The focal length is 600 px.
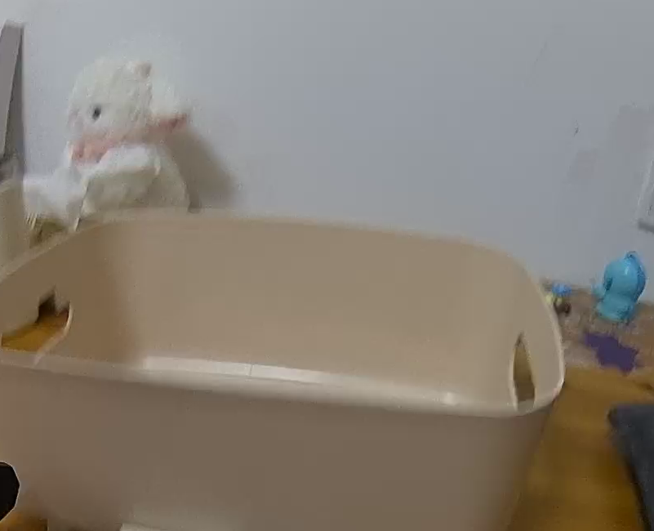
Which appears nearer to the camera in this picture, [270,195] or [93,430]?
[93,430]

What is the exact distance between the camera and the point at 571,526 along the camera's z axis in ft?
1.010

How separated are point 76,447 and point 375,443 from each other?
135 millimetres

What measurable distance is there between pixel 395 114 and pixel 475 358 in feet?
1.146

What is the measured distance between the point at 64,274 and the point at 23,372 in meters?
0.159

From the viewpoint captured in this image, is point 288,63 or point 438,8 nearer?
point 438,8

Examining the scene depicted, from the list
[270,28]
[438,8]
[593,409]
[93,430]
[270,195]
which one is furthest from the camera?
[270,195]

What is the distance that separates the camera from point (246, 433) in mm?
224

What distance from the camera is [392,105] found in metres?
0.657

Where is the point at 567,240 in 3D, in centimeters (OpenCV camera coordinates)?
(26.7, -3.6, 65.6)

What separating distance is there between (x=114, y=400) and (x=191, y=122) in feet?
1.796

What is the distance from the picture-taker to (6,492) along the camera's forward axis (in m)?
0.163

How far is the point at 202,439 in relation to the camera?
22.9 cm

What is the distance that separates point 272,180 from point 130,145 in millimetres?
175

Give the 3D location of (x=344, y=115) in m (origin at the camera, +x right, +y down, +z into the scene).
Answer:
(0.016, -0.169, 0.675)

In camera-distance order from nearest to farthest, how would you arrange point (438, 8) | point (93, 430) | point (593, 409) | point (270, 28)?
1. point (93, 430)
2. point (593, 409)
3. point (438, 8)
4. point (270, 28)

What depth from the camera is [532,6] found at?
58.2 cm

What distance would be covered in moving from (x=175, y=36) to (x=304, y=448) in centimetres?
60.7

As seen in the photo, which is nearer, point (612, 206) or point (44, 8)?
point (612, 206)

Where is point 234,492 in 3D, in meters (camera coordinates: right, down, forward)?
(-0.040, 0.092, 0.239)

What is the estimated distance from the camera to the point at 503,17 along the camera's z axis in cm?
59.5

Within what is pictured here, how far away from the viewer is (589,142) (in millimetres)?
614

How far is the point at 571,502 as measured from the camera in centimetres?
32.8
